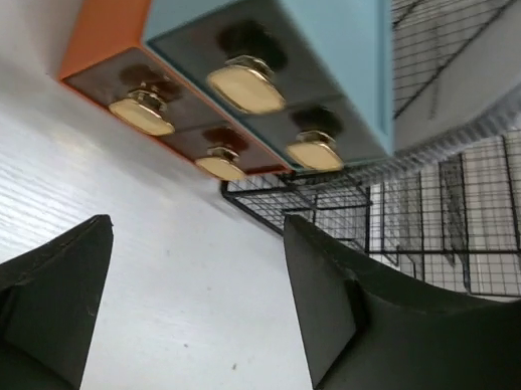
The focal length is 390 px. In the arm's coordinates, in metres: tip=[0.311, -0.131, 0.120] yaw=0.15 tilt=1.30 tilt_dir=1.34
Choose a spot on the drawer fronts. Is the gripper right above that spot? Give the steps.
Drawer fronts: pixel (237, 93)
Where the gripper would land: (40, 236)
Error right in the picture ≈ 0.031 m
Error up in the picture ≈ 0.062 m
Picture right, in the arm's axes = (cos(yaw), sin(yaw)) = (cos(0.15), sin(0.15)) = (0.989, 0.149)
Picture up, in the arm's axes = (-sin(yaw), cos(yaw)) = (-0.149, 0.989)
Move = error right * picture right + error up * picture up = 0.031 * (0.989, 0.149) + 0.062 * (-0.149, 0.989) = (0.021, 0.066) m
Goal = tip + move = (0.311, -0.131) + (0.021, 0.066) = (0.332, -0.065) m
Distance to move = sqrt(0.021^2 + 0.066^2) = 0.069 m
Lined up (within 0.02 m)? 0.069 >= 0.02, so no
